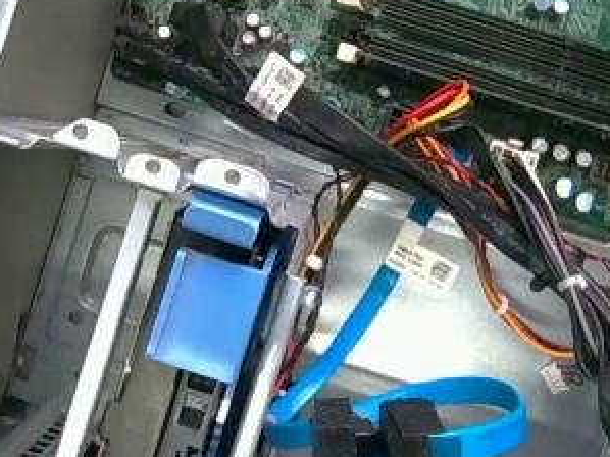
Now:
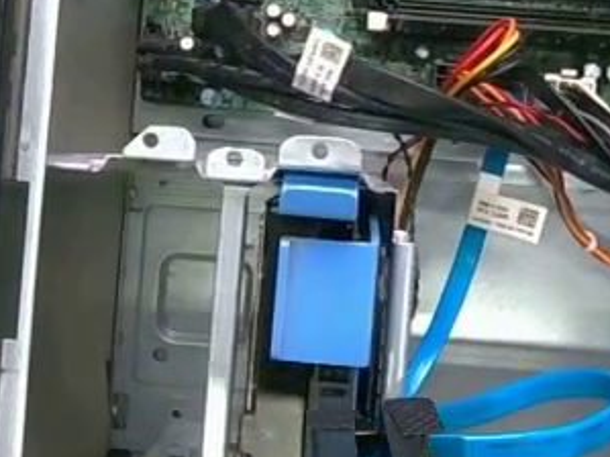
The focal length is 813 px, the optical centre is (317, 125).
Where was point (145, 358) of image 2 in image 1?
[61, 318]
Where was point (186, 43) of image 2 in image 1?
[164, 31]
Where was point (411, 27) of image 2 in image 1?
[377, 65]
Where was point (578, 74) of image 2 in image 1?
[524, 146]
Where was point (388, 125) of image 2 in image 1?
[327, 157]
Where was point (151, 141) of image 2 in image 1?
[81, 133]
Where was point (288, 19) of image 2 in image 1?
[265, 31]
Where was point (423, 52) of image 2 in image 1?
[384, 91]
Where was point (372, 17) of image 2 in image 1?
[342, 48]
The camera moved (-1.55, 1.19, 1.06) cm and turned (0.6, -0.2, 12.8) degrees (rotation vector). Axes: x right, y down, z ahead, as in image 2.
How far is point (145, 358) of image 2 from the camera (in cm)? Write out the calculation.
In image 1: (61, 318)
Lens distortion: small
Without the rotation = (61, 318) rotated by (-0.6, 0.2, -12.8) degrees = (113, 379)
Disparity in x = 113 - 145 = -32 px
Pixels from centre = 113 - 317 = -204 px
Depth = (focal length · move right - pixels from centre · move ahead) / disparity = (813 · (-1.55) - (-204) · 1.06) / (-32) = (-1260.15 - (-216.24)) / (-32) = -1043.91 / (-32) = 32.6 cm
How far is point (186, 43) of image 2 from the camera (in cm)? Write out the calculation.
In image 1: (164, 31)
Lens distortion: small
Without the rotation = (164, 31) rotated by (-0.6, 0.2, -12.8) degrees = (151, 75)
Disparity in x = 151 - 186 = -35 px
Pixels from centre = 151 - 317 = -166 px
Depth = (focal length · move right - pixels from centre · move ahead) / disparity = (813 · (-1.55) - (-166) · 1.06) / (-35) = (-1260.15 - (-175.96)) / (-35) = -1084.19 / (-35) = 31.0 cm
